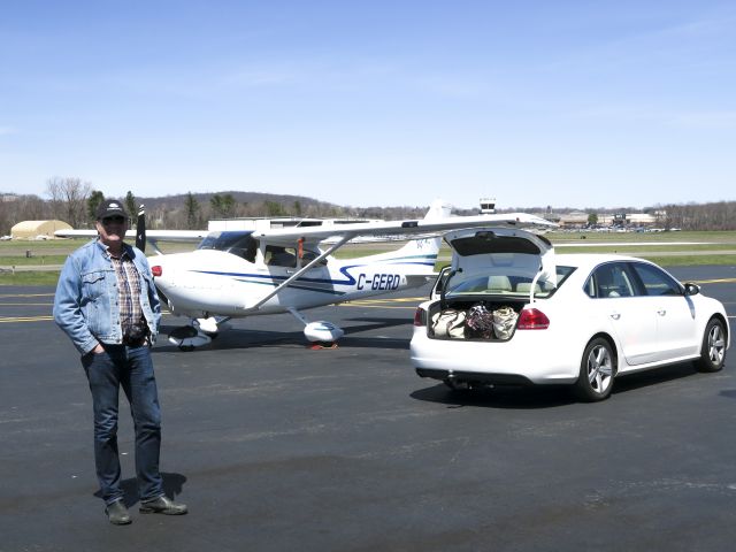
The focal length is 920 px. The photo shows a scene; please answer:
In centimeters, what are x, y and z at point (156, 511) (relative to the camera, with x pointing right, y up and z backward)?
(-133, -148, -578)

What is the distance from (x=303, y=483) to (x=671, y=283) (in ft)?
20.3

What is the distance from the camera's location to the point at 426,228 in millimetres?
14289

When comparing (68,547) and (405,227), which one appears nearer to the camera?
(68,547)

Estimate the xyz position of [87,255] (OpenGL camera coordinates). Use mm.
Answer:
(-1763, 127, -5762)

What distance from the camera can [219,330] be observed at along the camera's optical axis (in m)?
16.3

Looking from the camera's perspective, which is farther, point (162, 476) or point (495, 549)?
point (162, 476)

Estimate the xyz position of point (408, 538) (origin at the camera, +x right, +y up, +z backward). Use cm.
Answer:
(23, -150, -522)

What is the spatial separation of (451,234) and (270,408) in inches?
113

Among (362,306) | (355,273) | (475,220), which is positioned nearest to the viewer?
(475,220)

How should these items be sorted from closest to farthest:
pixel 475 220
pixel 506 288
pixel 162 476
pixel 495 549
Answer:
pixel 495 549 < pixel 162 476 < pixel 506 288 < pixel 475 220

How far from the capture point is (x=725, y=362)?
478 inches

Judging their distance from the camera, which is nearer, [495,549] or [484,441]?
[495,549]

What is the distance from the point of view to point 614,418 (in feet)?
28.3

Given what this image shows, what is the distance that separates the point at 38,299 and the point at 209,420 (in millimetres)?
19086

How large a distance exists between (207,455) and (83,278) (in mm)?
2248

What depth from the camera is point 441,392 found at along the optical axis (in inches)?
405

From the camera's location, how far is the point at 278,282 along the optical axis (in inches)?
627

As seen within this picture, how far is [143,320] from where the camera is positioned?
232 inches

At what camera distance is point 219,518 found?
568 cm

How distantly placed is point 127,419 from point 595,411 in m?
4.62

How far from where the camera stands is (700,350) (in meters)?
11.1

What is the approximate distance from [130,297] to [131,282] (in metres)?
0.10
